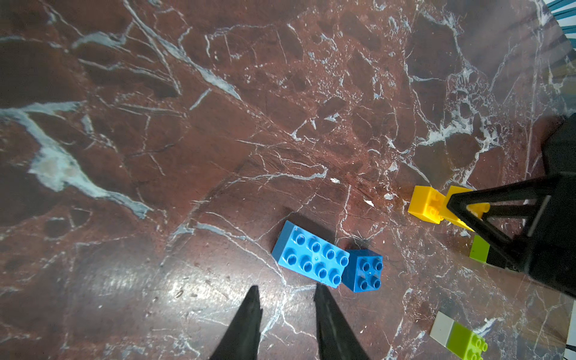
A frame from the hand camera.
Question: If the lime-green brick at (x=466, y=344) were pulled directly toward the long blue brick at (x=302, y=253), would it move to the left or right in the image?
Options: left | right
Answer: left

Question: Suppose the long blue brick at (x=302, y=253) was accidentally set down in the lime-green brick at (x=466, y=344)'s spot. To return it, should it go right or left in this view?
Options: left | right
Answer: left

